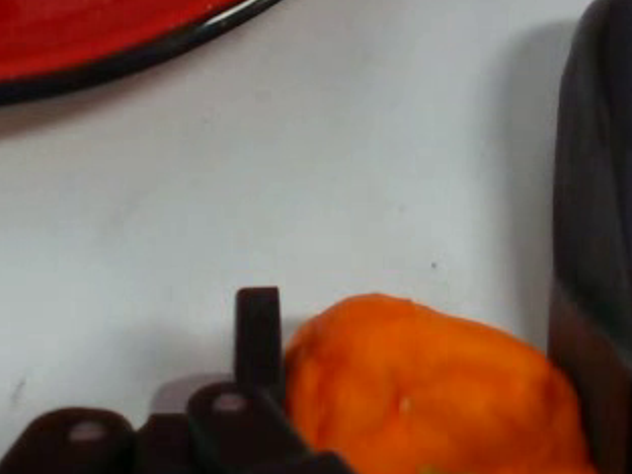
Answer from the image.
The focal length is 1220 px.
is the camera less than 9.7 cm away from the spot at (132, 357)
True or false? false
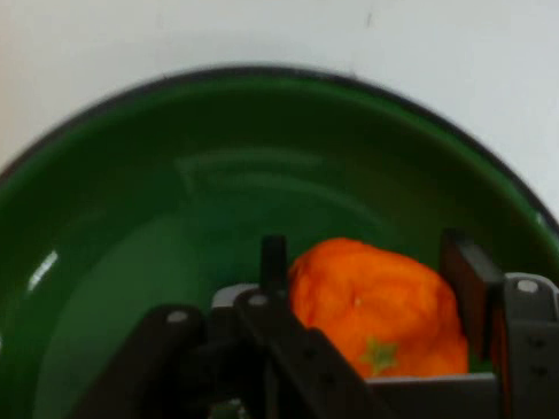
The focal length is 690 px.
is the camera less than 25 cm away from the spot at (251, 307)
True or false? true
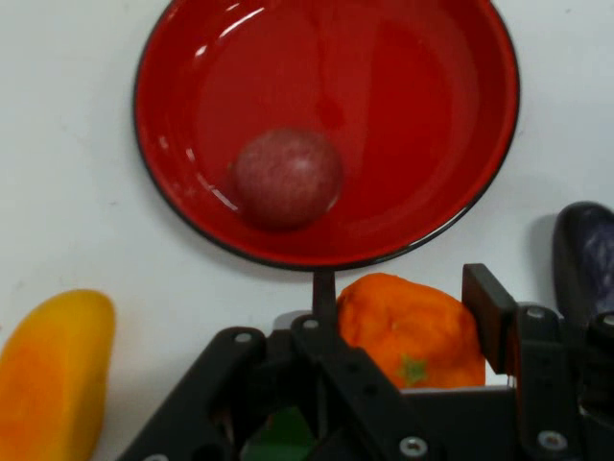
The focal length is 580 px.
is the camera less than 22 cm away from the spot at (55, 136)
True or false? false
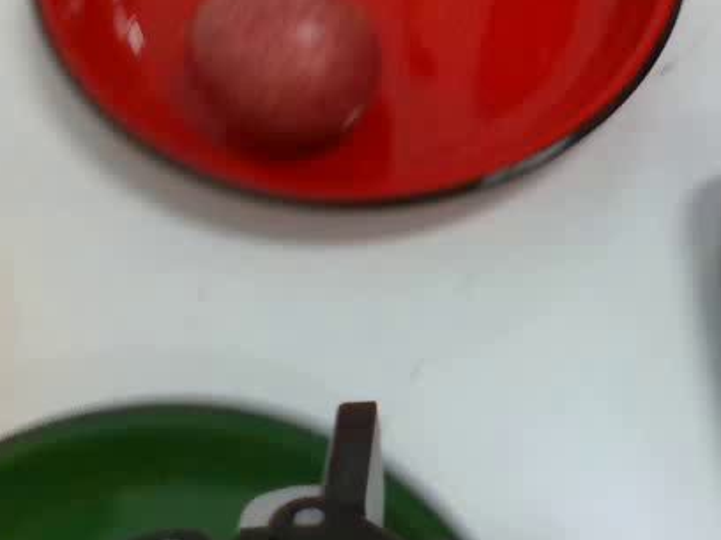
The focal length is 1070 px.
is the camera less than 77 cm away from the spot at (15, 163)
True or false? true
